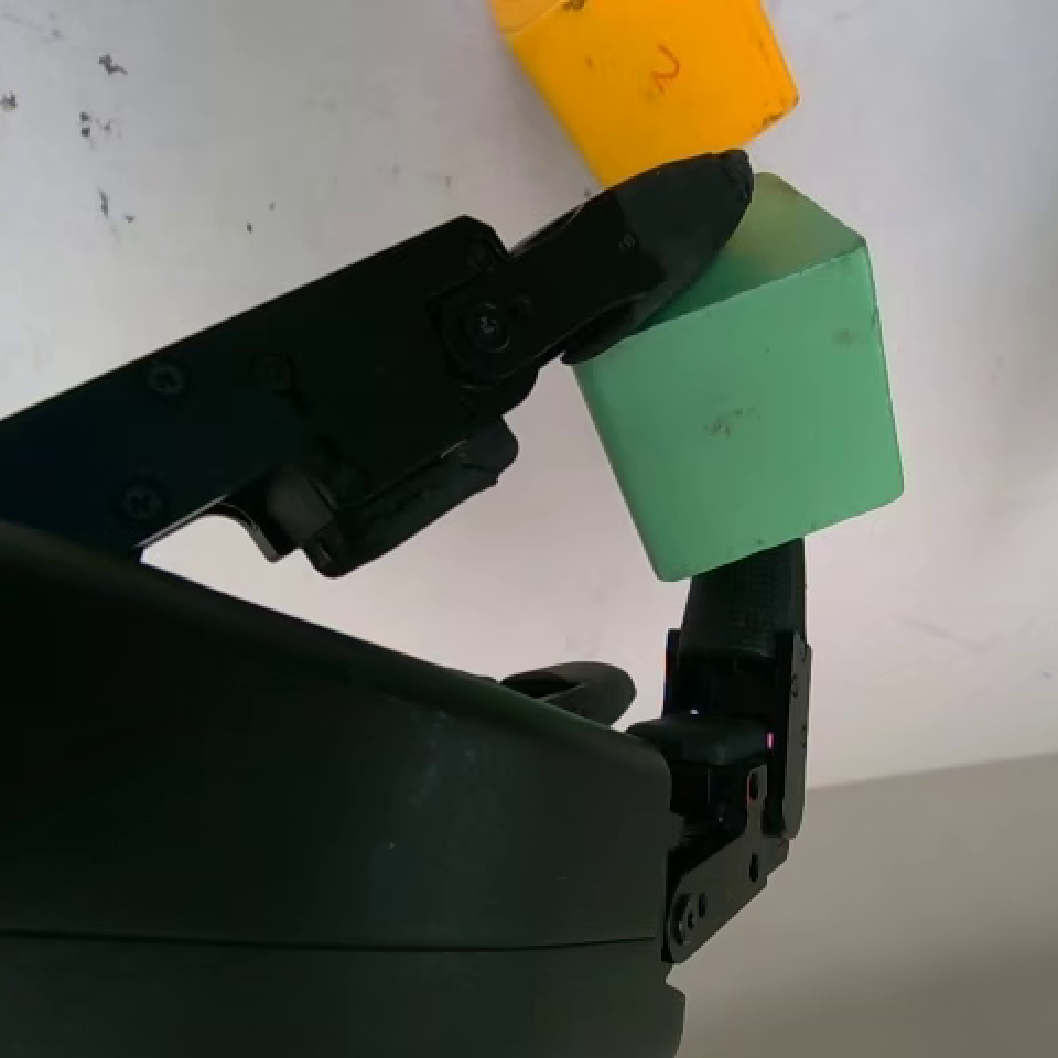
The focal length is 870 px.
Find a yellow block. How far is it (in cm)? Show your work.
Position in the image: (655, 82)
Endpoints: (543, 92), (796, 92)
Span in the image = 796 − 543 = 253 px
Physical span ≈ 5.5 cm
Distance from the camera = focal length × physical span ÷ span in the image = 870 × 5.5 ÷ 253 = 18.9 cm
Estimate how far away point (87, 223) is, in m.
0.263
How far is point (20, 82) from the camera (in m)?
0.234
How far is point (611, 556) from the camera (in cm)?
43.6
